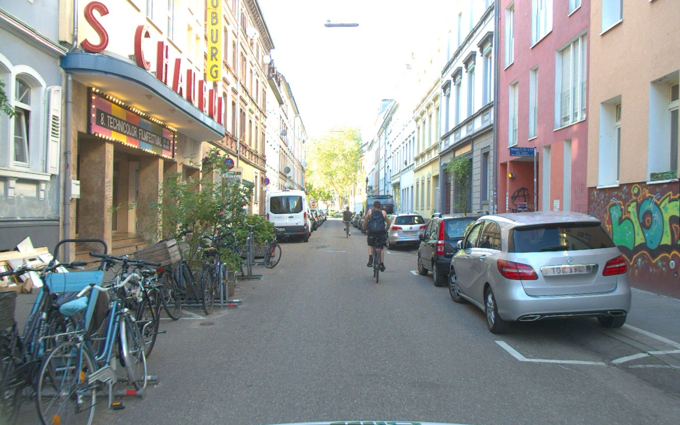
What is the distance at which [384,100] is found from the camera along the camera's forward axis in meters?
79.5

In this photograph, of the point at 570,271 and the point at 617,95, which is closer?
the point at 570,271

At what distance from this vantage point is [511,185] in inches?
788

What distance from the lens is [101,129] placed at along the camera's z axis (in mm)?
13754

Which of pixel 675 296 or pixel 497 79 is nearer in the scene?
pixel 675 296

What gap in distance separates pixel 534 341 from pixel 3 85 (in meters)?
8.31

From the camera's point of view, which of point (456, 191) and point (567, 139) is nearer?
point (567, 139)

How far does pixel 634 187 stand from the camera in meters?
11.4

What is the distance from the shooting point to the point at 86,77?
1249cm

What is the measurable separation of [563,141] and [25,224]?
12837 mm

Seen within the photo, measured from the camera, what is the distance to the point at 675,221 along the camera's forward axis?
9821 mm

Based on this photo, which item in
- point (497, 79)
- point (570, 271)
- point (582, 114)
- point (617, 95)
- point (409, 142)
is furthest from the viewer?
point (409, 142)

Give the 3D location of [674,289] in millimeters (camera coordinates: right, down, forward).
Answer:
(5728, 1336, 9966)

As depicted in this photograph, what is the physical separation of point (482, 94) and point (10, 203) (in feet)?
61.0

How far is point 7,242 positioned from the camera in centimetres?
1003

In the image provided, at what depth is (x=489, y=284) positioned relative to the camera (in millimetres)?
8204

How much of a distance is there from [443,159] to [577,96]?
17505mm

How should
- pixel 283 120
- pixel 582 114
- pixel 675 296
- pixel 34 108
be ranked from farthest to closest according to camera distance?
pixel 283 120
pixel 582 114
pixel 34 108
pixel 675 296

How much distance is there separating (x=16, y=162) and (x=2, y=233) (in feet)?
4.47

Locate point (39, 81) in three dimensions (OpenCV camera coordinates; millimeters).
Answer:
(-5939, -2359, 11094)

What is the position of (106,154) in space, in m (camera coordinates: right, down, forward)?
(-5.98, -1.31, 14.28)

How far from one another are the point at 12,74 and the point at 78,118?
2.53 metres

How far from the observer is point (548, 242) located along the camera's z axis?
715cm
